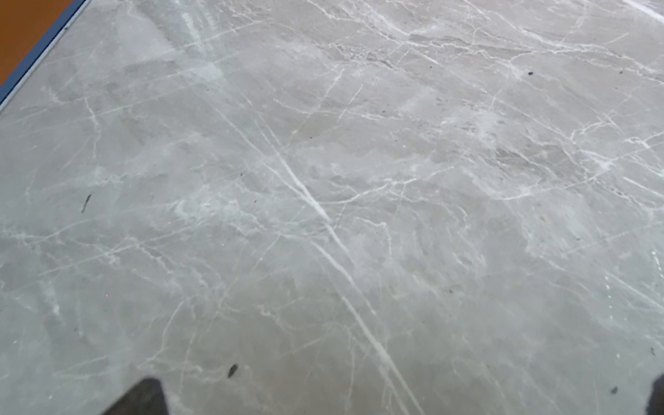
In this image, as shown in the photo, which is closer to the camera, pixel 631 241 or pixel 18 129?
pixel 631 241

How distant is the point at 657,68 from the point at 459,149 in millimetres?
106

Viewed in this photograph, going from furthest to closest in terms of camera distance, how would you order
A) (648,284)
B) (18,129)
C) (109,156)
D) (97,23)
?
(97,23) > (18,129) > (109,156) > (648,284)

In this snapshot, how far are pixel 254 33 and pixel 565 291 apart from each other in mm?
209

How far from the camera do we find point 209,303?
0.656 ft

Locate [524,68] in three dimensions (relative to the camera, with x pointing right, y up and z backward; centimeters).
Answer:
(9.5, 6.4, -22.6)

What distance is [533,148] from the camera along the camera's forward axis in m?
0.201

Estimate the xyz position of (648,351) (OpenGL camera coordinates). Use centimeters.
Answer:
(10.2, -4.3, -15.3)

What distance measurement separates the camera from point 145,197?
9.22 inches

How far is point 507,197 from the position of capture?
7.59 inches

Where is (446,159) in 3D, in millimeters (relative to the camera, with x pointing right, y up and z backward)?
(50, 20, -209)

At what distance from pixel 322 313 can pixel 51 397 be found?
92mm

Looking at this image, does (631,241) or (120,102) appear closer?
(631,241)

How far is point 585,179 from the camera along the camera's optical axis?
7.42 inches

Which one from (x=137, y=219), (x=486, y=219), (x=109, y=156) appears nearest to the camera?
(x=486, y=219)

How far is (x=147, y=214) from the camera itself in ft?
0.750

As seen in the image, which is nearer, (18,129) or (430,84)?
(430,84)

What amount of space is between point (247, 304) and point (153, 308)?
3.5 centimetres

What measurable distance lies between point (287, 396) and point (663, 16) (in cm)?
24.3

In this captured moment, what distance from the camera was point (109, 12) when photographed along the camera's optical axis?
1.056 feet

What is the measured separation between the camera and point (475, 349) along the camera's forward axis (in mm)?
167

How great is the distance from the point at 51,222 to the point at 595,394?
22.2 cm

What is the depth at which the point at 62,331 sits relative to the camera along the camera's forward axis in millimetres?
208
